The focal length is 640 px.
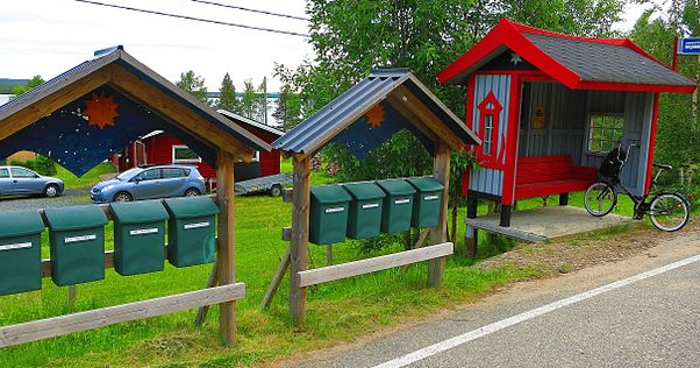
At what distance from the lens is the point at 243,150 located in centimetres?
560

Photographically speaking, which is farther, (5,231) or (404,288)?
(404,288)

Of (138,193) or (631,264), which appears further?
(138,193)

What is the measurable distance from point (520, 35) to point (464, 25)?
1475mm

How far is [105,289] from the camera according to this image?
10444 mm

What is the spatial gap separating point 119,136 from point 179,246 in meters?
1.05

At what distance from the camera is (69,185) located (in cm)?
2968

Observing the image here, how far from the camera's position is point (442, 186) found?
7.42 meters

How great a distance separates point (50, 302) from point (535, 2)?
986cm

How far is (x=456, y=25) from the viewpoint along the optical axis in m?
11.1

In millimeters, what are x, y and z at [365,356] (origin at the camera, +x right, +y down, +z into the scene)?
(134, 1486, 5479)

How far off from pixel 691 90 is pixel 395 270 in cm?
696

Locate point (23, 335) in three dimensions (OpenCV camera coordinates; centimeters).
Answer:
(-233, 108, 445)

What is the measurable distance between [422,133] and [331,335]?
8.53 ft

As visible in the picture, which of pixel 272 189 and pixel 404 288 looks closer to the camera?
pixel 404 288

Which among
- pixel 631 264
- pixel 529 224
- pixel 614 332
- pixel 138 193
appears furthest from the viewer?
pixel 138 193

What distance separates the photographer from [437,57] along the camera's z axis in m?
10.5

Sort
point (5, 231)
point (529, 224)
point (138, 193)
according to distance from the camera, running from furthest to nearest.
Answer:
point (138, 193)
point (529, 224)
point (5, 231)

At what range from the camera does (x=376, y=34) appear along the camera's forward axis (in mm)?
10587

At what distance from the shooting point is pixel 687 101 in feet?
69.9

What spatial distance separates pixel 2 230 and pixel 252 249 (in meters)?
10.0

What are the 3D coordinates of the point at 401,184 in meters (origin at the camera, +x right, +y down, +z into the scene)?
(0.57, 0.01, 7.06)

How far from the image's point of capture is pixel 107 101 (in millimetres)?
4985
